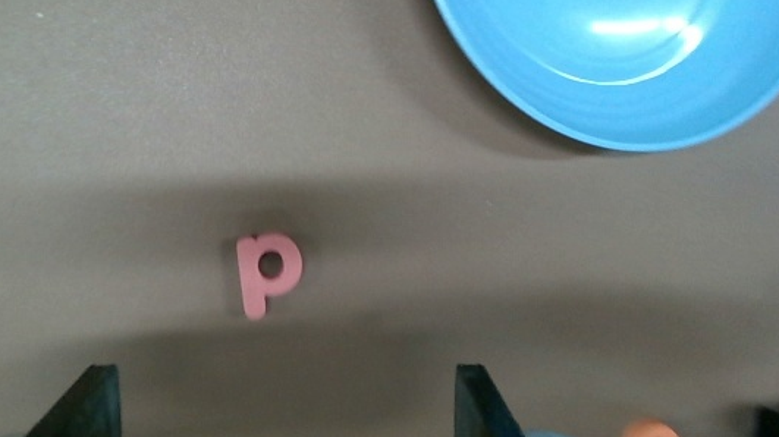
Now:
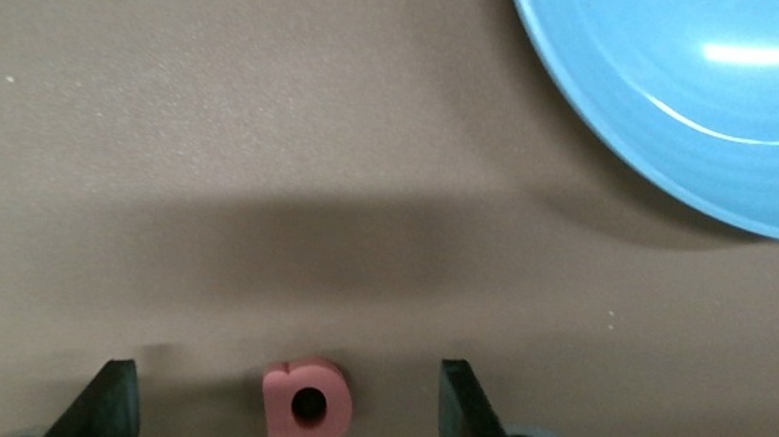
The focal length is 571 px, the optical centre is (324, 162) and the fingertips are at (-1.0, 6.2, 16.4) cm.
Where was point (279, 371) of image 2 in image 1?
[248, 238]
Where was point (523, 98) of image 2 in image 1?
[430, 45]
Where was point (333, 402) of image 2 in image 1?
[288, 262]
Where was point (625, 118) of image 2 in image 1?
[503, 63]
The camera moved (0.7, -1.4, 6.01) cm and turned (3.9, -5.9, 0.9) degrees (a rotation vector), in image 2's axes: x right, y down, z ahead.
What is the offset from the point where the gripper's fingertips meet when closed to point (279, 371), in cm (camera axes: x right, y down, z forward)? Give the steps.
In image 1: (248, 238)
Lens distortion: small
Corrected for the turn = (248, 238) rotated by (-3.9, 5.9, -0.9) degrees = (308, 278)
Parallax in y = 278 - 371 = -93 px
Pixels from centre = 278 - 162 = 116 px
Depth = (focal length × move down - pixels from centre × move ahead) / parallax = (571 × (-1.4) - 116 × 6.01) / (-93) = (-799.4 - 697.16) / (-93) = -1496.56 / (-93) = 16.1 cm
Right of the camera = (x - centre x) × depth / focal length = (279 - 324) × 16.1 / 571 = -1.3 cm
Down from the camera = (y - centre y) × depth / focal length = (371 - 162) × 16.1 / 571 = 5.9 cm
From the fingertips = (right, down, depth) - fingertips = (-1.3, 5.9, 16.1) - (-1.0, 6.2, 16.4) = (-0.3, -0.3, -0.3) cm
If I closed now, would that point be between the fingertips? yes
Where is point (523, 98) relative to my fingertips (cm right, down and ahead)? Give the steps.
In image 1: (430, 45)
Lens distortion: small
Corrected for the turn = (430, 45) rotated by (-3.9, 5.9, -0.9) degrees = (489, 81)
Parallax in x = 489 - 523 = -34 px
Pixels from centre = 489 - 324 = 165 px
Depth = (focal length × move right - pixels from centre × move ahead) / parallax = (571 × 0.7 - 165 × 6.01) / (-34) = (399.7 - 991.65) / (-34) = -591.95 / (-34) = 17.4 cm
Right of the camera = (x - centre x) × depth / focal length = (523 - 324) × 17.4 / 571 = 6.1 cm
Down from the camera = (y - centre y) × depth / focal length = (98 - 162) × 17.4 / 571 = -2.0 cm
From the fingertips = (right, down, depth) - fingertips = (6.1, -2.0, 17.4) - (-1.0, 6.2, 16.4) = (7.1, -8.2, 1.0) cm
If I closed now, would that point be between the fingertips? no
